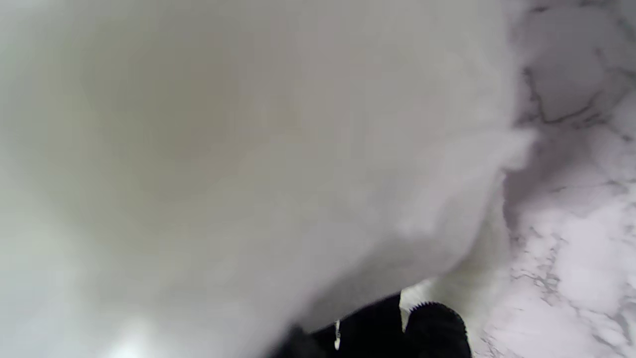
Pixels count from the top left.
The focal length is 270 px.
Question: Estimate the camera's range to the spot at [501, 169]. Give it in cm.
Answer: 12.6 cm

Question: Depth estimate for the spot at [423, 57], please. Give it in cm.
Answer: 10.8 cm

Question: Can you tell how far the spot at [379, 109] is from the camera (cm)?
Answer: 12.0 cm

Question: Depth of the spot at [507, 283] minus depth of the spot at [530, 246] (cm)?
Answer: 2.3 cm

